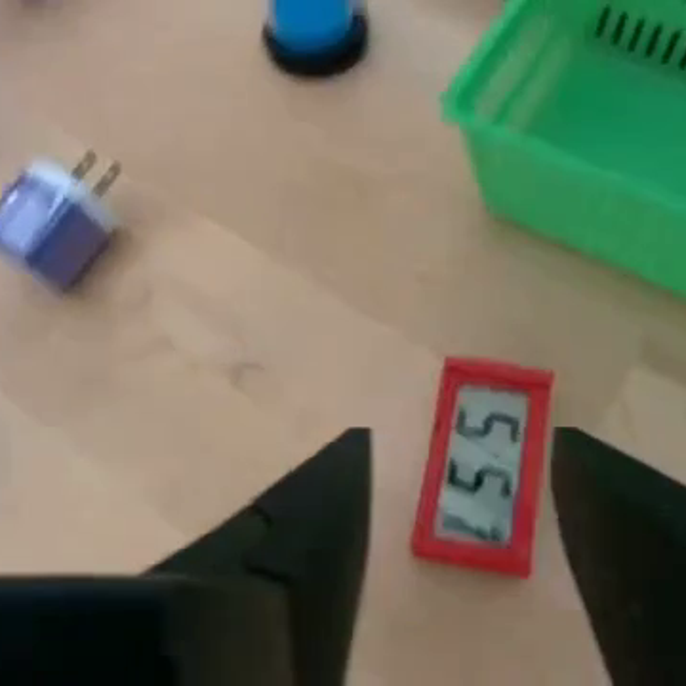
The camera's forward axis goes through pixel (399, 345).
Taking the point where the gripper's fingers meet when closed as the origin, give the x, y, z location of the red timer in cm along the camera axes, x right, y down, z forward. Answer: [1.3, 2.5, 7.8]
